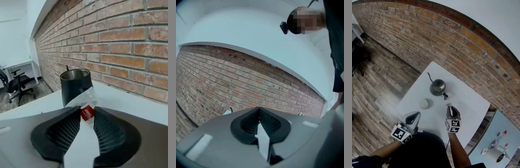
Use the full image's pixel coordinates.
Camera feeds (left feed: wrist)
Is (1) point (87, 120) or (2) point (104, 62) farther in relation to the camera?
(2) point (104, 62)

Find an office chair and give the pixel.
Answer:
(13,81)

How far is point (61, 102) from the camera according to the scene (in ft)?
1.15

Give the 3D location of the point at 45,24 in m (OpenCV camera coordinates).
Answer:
(-0.551, -0.799, 0.854)

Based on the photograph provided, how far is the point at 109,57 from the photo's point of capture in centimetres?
35.1

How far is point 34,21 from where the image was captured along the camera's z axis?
825 mm

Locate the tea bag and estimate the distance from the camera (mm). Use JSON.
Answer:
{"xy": [87, 108], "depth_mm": 111}

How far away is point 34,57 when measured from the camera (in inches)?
81.91

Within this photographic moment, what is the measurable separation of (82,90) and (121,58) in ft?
0.73

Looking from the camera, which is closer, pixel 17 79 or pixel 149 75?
pixel 149 75

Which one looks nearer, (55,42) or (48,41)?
(55,42)

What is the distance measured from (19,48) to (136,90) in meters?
2.68

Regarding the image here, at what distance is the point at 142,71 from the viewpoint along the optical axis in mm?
260

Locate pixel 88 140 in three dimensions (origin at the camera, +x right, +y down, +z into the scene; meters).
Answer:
(0.011, 0.152, 0.198)

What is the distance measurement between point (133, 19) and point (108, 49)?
0.17 metres

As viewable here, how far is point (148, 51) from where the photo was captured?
0.21 metres

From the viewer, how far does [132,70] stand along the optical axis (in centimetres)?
28.7

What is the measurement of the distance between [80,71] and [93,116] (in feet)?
0.64

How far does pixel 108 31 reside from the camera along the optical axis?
293 millimetres
